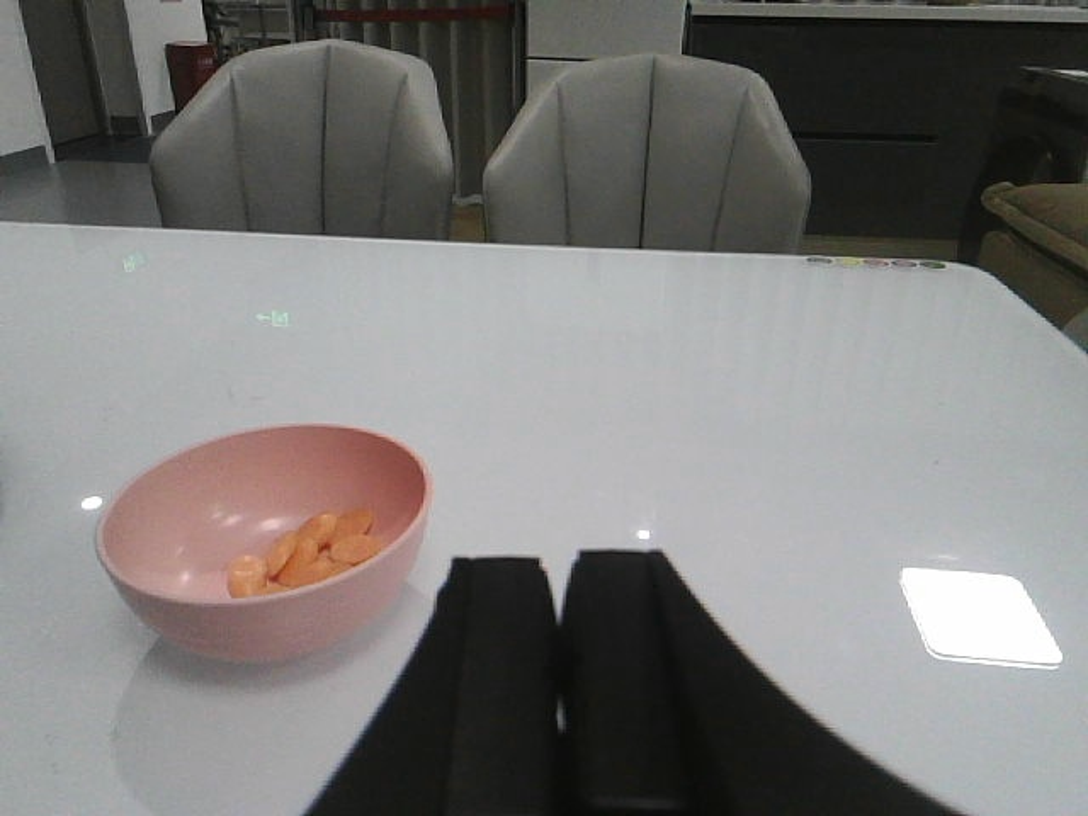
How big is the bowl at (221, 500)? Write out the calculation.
Actual span ~ 12.4 cm
Edge pixels: (114, 583), (427, 505)
Span in the image = sqrt((427 - 114)**2 + (583 - 505)**2) = 323 px
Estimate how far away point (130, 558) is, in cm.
34.4
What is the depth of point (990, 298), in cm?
77.0
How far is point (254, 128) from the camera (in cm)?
137.2
